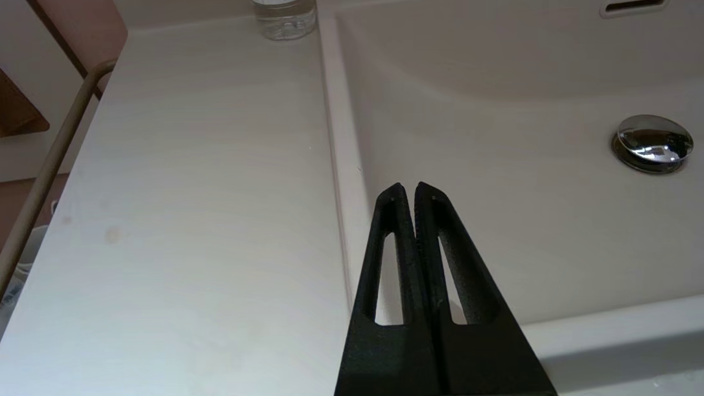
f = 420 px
The z-distance from the camera to point 640,30 is 411 mm.
The segment joining point 636,40 and point 680,106 has a length of 88 mm.
In camera coordinates, point 636,40 has a depth of 416 mm.
Point 467,184 and point 15,210 sit about 739 mm from each other.
The distance between the lens and point 680,106 is 428 mm.
The Euclidean distance from point 352,170 to point 640,30 measures 364 mm.
The camera sees point 480,194 at a depth of 372 mm.
Between point 467,184 and point 15,210, the nearer to the camera turns out to be point 467,184.
